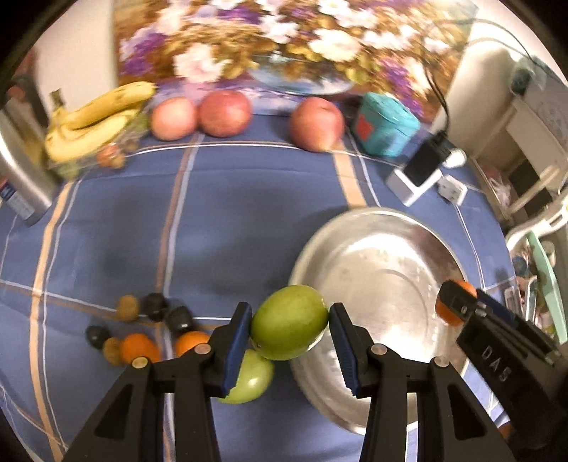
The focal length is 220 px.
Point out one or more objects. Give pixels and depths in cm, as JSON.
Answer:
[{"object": "green fruit", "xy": [289, 323], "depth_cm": 10.2}, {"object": "orange", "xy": [451, 313], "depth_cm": 12.5}, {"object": "blue checked tablecloth", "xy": [212, 220], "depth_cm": 21.6}, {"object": "steel pan", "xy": [373, 256], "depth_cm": 22.8}]

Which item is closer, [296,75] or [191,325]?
[191,325]

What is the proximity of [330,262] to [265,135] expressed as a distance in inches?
8.03

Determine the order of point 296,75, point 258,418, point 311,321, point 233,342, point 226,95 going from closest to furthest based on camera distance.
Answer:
point 233,342 < point 311,321 < point 258,418 < point 226,95 < point 296,75

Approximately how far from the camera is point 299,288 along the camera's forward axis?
11.8 centimetres

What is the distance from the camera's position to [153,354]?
0.456 ft

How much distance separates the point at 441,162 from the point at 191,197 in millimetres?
300

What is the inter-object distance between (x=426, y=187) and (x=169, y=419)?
1.397 ft

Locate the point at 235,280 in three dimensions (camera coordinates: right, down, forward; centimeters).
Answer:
(-4.8, 2.9, 19.6)

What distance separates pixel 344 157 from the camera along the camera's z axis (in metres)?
0.284

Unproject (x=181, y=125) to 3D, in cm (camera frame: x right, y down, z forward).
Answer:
(-14.3, -16.9, 23.6)

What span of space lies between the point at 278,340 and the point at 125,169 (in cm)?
29.9

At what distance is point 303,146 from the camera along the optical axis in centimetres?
26.9

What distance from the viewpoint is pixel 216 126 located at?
0.244 metres

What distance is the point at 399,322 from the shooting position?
0.203 metres

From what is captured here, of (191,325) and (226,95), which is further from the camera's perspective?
(226,95)

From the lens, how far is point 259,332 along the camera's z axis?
4.03 inches

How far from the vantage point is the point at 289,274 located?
205 mm
